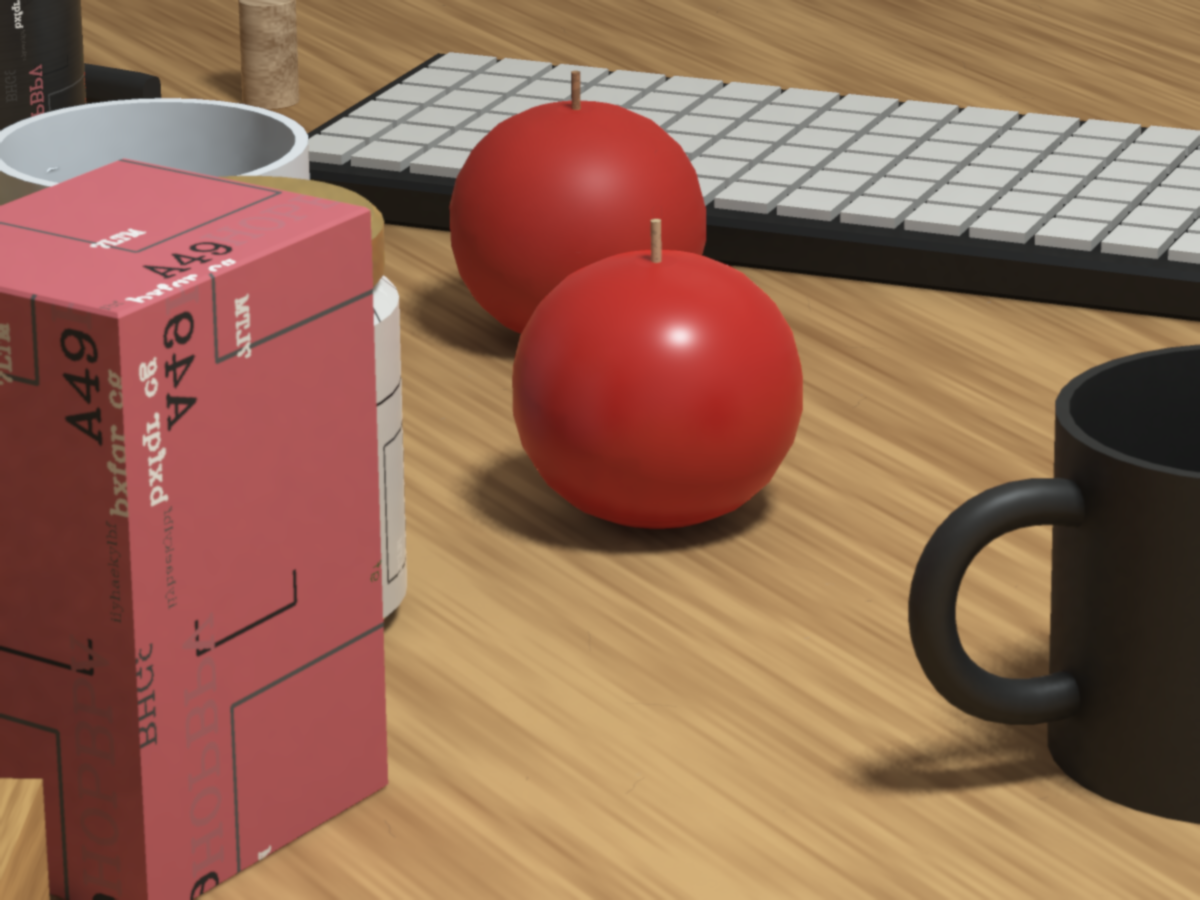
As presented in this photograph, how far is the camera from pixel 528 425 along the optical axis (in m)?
1.120

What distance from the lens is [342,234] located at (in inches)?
37.26

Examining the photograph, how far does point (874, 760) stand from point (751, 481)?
0.418 feet

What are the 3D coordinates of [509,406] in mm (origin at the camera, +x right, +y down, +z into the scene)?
(-23, -11, 1218)

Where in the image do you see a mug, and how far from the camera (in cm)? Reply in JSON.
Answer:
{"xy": [1100, 587], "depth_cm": 97.4}

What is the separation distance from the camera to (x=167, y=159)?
1.170 meters

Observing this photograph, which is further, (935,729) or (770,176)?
(770,176)

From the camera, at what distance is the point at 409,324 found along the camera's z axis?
1.280 m

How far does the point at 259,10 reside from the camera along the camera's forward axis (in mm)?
1464

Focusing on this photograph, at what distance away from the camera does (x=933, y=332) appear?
1269 millimetres

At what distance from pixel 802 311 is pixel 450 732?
293mm

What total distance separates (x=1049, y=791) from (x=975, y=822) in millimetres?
22

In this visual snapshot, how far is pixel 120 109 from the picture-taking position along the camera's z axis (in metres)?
1.164

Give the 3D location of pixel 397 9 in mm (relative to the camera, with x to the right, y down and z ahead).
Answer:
(-68, -149, 1585)

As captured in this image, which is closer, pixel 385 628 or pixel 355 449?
pixel 355 449

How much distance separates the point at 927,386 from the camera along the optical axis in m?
1.229

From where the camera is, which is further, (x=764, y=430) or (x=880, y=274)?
(x=880, y=274)

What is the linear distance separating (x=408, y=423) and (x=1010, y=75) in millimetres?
363
